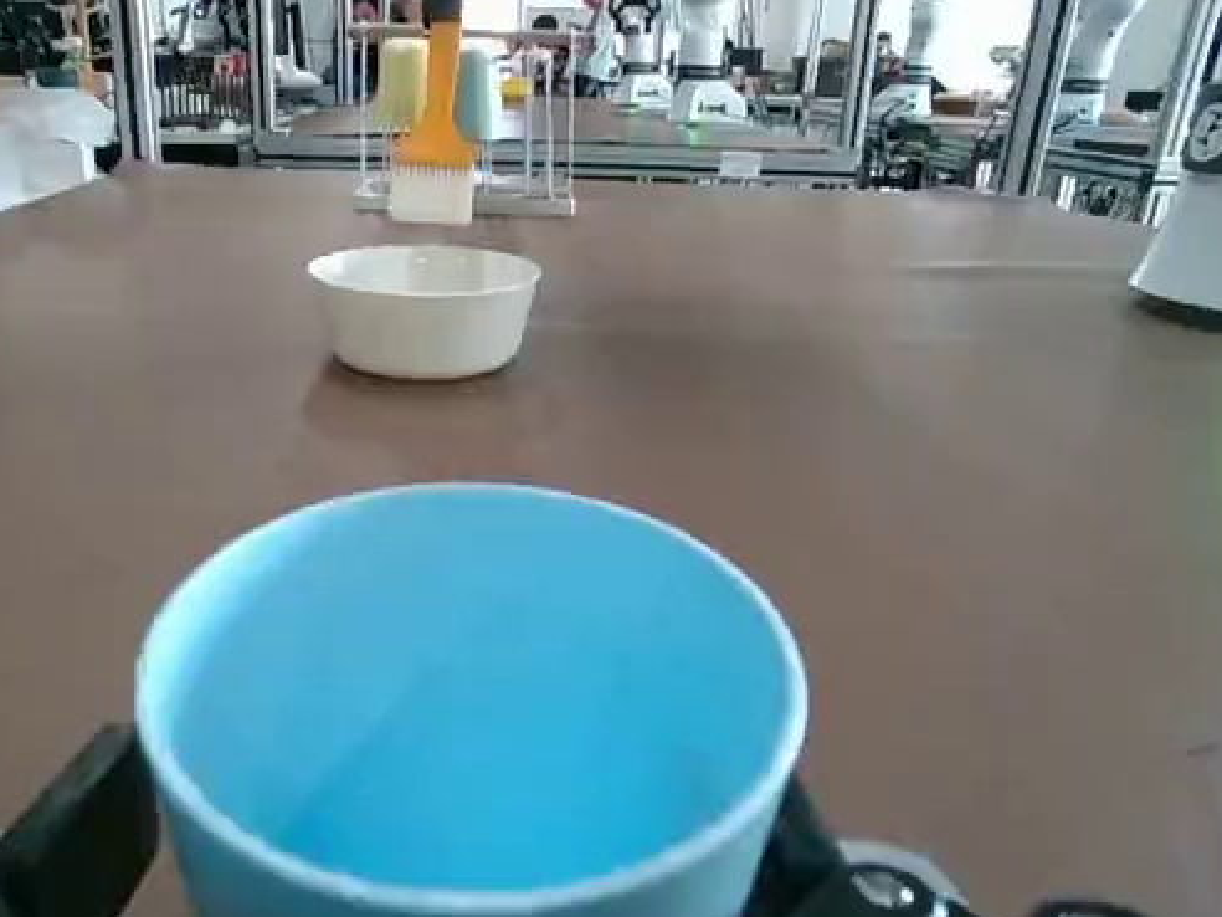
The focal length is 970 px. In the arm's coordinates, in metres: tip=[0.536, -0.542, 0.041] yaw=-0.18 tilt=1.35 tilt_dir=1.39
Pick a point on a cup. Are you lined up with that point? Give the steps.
Cup: at (473, 741)
Spot straight below the gripper: (445, 741)
Offset right in the image ≈ 0.005 m
Offset up in the image ≈ 0.001 m
Image right, in the arm's axes = (cos(yaw), sin(yaw)) = (cos(-0.18), sin(-0.18)) = (0.984, -0.179)
Image up, in the arm's axes = (-sin(yaw), cos(yaw)) = (0.179, 0.984)
Move = offset right × image right + offset up × image up = 0.005 × (0.984, -0.179) + 0.001 × (0.179, 0.984) = (0.005, 0.000) m
New position = tip + move = (0.536, -0.542) + (0.005, 0.000) = (0.541, -0.542) m
Distance to move = √(0.005² + 0.000²) = 0.005 m
Lined up (within 0.02 m)? 0.005 < 0.02, so yes
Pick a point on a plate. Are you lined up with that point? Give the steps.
Plate: at (423, 306)
Spot straight below the gripper: (445, 741)
Offset right in the image ≈ -0.031 m
Offset up in the image ≈ 0.307 m
Image right, in the arm's axes = (cos(yaw), sin(yaw)) = (cos(-0.18), sin(-0.18)) = (0.984, -0.179)
Image up, in the arm's axes = (-sin(yaw), cos(yaw)) = (0.179, 0.984)
Move = offset right × image right + offset up × image up = -0.031 × (0.984, -0.179) + 0.307 × (0.179, 0.984) = (0.024, 0.308) m
New position = tip + move = (0.536, -0.542) + (0.024, 0.308) = (0.560, -0.234) m
Distance to move = √(0.024² + 0.308²) = 0.309 m
Lined up (within 0.02 m)? 0.309 ≥ 0.02, so no
